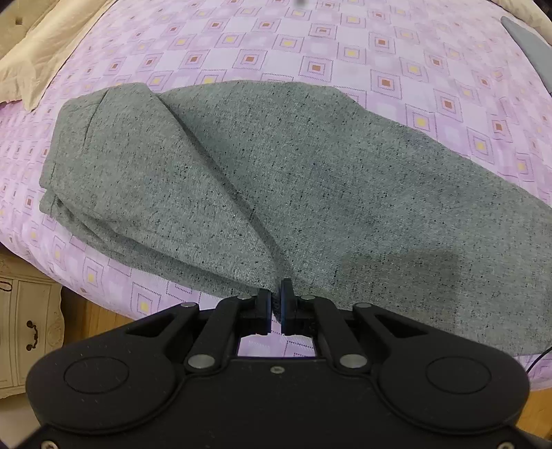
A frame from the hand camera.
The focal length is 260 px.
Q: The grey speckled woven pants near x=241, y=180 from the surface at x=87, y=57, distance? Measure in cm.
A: roughly 48.7 centimeters
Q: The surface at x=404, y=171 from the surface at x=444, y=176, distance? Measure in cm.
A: roughly 4.0 centimeters
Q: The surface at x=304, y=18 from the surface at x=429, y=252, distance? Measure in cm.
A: roughly 33.1 centimeters
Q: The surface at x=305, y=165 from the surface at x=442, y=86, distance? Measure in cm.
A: roughly 21.0 centimeters
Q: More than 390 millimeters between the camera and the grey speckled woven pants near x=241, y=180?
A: No.
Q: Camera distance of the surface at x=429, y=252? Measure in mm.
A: Somewhere near 174 millimeters.
